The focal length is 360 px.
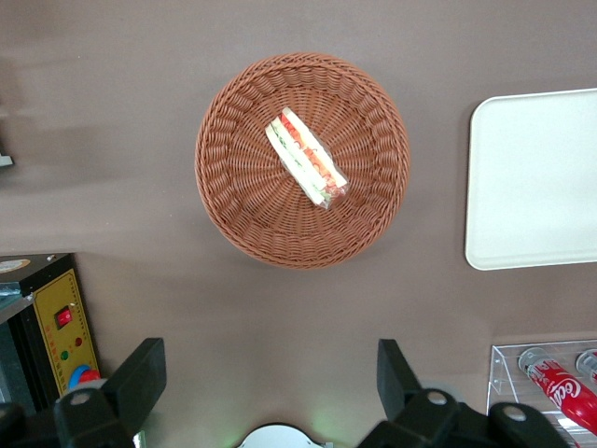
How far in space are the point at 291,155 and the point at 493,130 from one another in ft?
1.015

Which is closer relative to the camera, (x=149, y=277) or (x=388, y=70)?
(x=388, y=70)

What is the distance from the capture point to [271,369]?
642 millimetres

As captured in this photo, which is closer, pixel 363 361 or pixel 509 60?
pixel 509 60

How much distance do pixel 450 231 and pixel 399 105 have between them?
0.699 ft

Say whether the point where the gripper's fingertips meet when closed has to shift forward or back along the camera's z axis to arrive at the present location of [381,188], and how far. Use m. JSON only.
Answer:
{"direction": "forward", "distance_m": 0.358}

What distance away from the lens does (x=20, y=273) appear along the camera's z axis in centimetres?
48.9

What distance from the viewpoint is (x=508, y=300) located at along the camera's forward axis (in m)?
0.606

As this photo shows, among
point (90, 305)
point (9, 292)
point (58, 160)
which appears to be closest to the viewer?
point (9, 292)

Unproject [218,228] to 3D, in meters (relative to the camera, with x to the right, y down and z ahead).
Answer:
(-0.117, -0.001, 0.515)

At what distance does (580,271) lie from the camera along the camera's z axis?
592 mm

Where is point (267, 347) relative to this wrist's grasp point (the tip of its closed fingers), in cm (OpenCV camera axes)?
(-4.7, 15.5, 46.7)

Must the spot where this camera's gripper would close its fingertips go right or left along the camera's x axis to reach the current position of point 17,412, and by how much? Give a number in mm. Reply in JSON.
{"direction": "left", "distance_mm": 68}

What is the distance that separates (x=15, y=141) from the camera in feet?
1.753

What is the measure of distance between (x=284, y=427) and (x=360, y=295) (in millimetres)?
291

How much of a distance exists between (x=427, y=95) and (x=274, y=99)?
0.220 meters

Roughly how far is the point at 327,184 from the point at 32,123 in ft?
1.473

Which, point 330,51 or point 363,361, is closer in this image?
point 330,51

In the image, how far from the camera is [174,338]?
624 mm

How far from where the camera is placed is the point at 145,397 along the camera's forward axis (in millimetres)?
129

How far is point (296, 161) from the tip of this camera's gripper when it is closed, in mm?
315

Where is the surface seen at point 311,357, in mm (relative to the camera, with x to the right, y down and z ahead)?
(18, 227, 635)

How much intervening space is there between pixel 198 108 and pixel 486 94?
1.366ft

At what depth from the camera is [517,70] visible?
20.04 inches

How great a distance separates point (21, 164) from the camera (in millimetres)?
544

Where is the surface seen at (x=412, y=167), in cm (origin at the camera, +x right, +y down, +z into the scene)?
(16.9, -9.3, 54.6)

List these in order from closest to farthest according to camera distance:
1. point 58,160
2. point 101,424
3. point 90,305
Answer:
point 101,424
point 58,160
point 90,305
